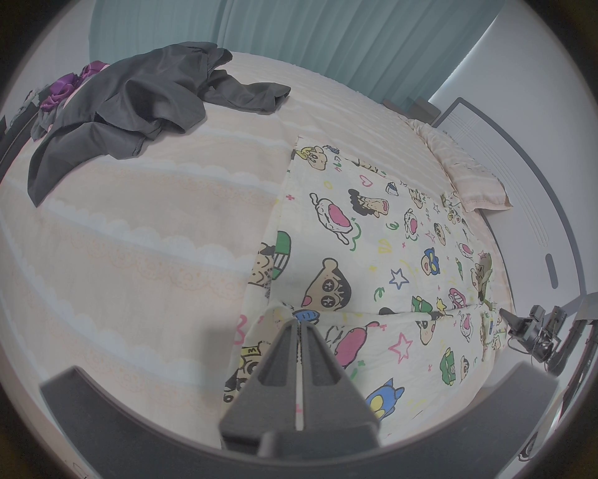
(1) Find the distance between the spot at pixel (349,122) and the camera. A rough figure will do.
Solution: approximately 0.32m
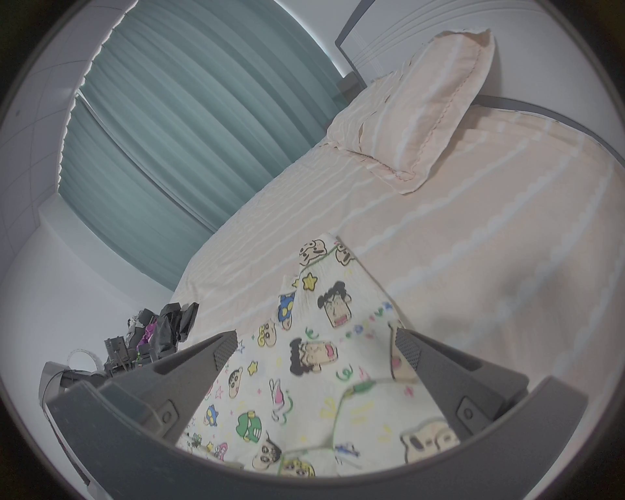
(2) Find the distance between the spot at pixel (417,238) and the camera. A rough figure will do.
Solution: approximately 0.19m
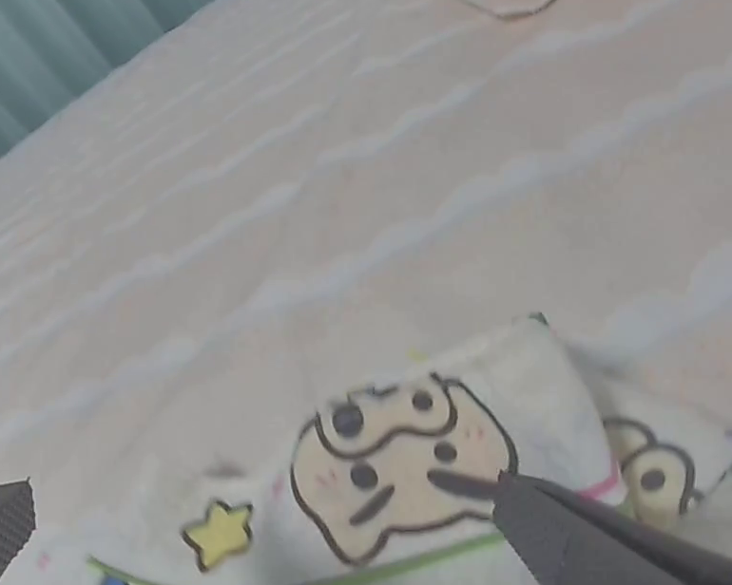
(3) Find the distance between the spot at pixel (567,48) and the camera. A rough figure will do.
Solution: approximately 0.23m
